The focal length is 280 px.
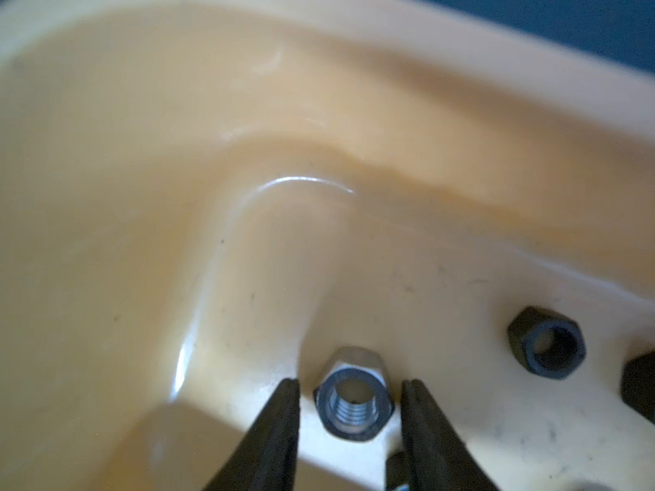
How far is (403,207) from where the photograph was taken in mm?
95

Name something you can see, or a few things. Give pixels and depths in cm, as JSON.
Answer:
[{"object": "silver nut", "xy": [354, 404], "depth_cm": 10.0}]

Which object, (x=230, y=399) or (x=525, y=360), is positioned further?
(x=230, y=399)

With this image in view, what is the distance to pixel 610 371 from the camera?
0.09 metres

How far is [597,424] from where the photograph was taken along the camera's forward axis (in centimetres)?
9.2

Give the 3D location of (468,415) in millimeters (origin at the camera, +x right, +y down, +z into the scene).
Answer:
(51, 58, 99)

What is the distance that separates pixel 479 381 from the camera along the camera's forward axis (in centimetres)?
9.7

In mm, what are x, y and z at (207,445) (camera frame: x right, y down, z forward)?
(-46, 72, 110)

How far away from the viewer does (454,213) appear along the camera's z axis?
3.61 inches

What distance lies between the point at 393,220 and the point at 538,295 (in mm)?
55

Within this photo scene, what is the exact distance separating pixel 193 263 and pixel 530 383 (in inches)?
4.91

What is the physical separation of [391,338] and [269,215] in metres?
0.06

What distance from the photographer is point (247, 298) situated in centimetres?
10.4

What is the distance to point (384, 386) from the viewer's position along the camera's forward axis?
0.09 meters

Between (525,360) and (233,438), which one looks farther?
(233,438)

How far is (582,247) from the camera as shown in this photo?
87mm

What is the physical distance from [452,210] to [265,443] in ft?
0.27
